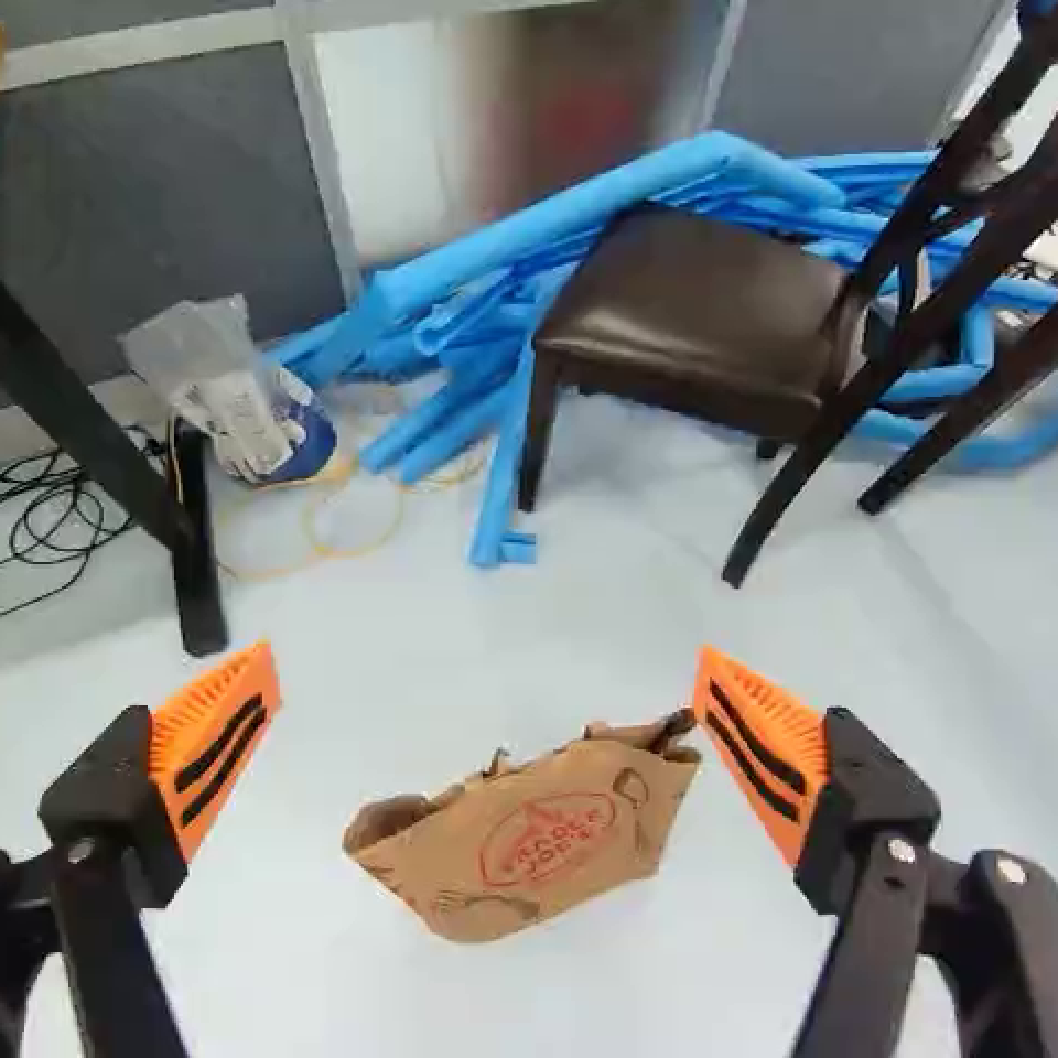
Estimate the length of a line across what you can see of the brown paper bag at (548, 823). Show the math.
Real size: about 34.9 cm
Opposite edges: (390, 890), (697, 762)
Size in the image = sqrt((697 - 390)^2 + (890 - 762)^2) = 333 px
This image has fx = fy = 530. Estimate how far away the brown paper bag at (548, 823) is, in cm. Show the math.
Distance from the camera = focal length * real size / size in the image = 530 * 34.9 / 333 = 55.5 cm
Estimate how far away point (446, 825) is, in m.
0.548
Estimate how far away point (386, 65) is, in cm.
89.8
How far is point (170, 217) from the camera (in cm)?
91.4
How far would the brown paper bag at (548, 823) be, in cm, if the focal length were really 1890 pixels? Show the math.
Distance from the camera = focal length * real size / size in the image = 1890 * 34.9 / 333 = 198.1 cm
